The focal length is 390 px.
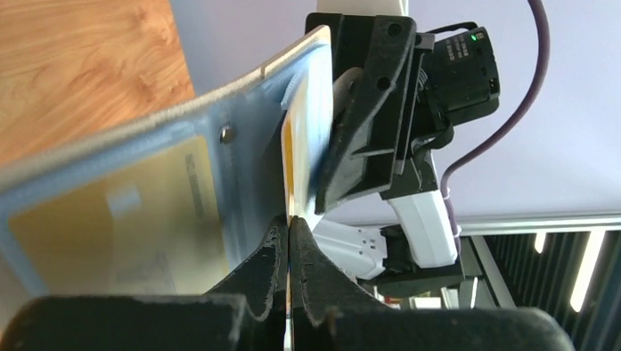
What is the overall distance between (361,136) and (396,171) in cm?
6.0

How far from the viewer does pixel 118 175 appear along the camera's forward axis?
4.24 inches

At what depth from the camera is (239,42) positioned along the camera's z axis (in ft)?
2.220

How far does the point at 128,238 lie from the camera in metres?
0.119

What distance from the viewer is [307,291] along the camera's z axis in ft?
0.259

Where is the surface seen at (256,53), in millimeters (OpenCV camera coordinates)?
(-98, -219, 685)

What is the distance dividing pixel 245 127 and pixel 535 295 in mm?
4664

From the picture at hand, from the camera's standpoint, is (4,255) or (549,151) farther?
(549,151)

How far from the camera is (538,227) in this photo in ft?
2.689

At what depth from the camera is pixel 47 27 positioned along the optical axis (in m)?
0.359

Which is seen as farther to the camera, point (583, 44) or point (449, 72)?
point (583, 44)

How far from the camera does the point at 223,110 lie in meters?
0.126

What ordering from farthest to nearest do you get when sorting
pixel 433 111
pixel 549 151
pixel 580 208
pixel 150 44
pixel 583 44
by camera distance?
1. pixel 580 208
2. pixel 549 151
3. pixel 583 44
4. pixel 150 44
5. pixel 433 111

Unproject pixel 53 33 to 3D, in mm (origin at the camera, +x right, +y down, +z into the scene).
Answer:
(-253, -140, 366)

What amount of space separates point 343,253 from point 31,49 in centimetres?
41.3

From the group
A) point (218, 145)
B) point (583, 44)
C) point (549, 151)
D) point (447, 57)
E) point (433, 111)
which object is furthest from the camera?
point (549, 151)

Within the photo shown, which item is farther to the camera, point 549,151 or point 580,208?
point 580,208

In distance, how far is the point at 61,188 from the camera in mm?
97

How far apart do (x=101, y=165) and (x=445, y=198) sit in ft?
1.364

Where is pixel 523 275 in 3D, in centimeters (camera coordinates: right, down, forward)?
(227.4, 107.3, 418.9)

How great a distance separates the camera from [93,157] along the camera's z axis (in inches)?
3.94

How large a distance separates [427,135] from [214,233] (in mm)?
238

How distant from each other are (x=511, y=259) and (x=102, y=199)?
4.959 m
